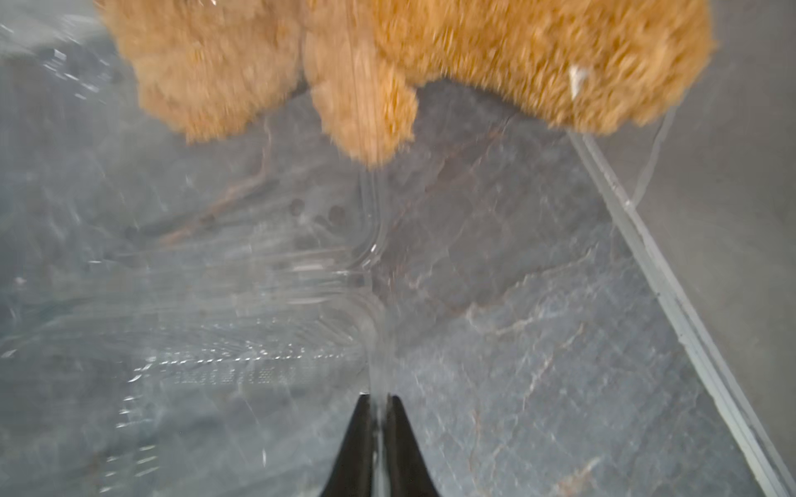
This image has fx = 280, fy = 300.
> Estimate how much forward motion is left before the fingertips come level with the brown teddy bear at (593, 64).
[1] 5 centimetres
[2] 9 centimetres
2
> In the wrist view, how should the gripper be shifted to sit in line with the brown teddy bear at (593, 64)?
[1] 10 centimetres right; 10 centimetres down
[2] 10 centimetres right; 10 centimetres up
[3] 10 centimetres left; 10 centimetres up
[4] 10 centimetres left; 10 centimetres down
2
